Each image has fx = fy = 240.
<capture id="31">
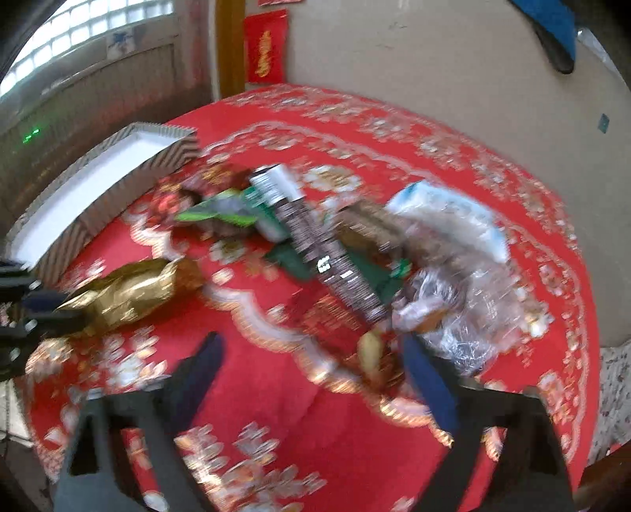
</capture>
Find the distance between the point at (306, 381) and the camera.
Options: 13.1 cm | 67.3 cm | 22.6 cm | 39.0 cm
13.1 cm
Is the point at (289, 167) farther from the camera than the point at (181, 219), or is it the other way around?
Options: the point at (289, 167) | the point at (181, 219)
the point at (289, 167)
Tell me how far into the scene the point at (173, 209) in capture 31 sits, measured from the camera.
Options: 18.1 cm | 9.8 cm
18.1 cm
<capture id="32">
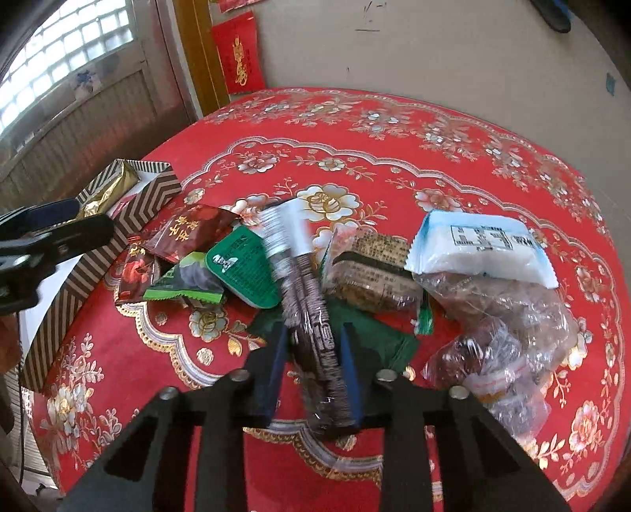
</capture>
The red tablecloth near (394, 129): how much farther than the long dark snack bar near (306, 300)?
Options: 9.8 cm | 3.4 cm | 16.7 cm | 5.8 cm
16.7 cm
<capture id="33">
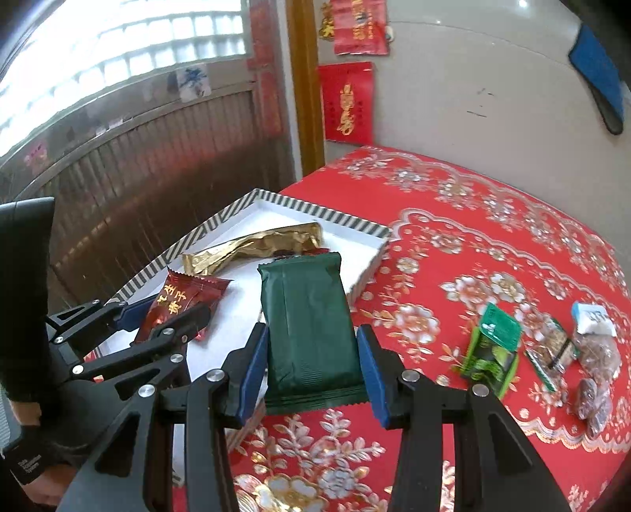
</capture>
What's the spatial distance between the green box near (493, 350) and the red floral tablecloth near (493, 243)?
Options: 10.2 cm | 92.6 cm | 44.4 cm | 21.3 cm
21.3 cm
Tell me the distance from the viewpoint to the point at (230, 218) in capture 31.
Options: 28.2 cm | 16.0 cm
16.0 cm
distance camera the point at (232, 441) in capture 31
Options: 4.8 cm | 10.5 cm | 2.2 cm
10.5 cm
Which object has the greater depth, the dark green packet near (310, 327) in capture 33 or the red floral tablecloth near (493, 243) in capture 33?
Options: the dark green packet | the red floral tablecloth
the red floral tablecloth
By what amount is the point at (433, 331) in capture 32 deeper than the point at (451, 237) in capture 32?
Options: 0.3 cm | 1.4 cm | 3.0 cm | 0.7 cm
3.0 cm
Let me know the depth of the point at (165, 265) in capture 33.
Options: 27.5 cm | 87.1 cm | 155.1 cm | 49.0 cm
27.5 cm
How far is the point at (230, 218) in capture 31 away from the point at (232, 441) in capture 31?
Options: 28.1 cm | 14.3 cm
14.3 cm
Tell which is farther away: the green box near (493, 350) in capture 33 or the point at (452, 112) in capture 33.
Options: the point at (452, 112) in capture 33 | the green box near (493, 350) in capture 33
the point at (452, 112) in capture 33
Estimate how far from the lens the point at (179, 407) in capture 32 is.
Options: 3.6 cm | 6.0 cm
6.0 cm
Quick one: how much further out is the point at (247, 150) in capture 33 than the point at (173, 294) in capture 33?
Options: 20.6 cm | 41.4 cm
41.4 cm
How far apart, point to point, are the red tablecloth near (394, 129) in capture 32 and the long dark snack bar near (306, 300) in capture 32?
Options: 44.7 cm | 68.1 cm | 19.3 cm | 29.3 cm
29.3 cm
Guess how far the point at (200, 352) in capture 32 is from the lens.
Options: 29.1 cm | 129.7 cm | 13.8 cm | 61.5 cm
13.8 cm
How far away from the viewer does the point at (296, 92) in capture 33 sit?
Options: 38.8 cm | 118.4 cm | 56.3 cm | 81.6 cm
56.3 cm
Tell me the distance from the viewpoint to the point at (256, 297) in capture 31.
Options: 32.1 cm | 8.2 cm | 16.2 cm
16.2 cm
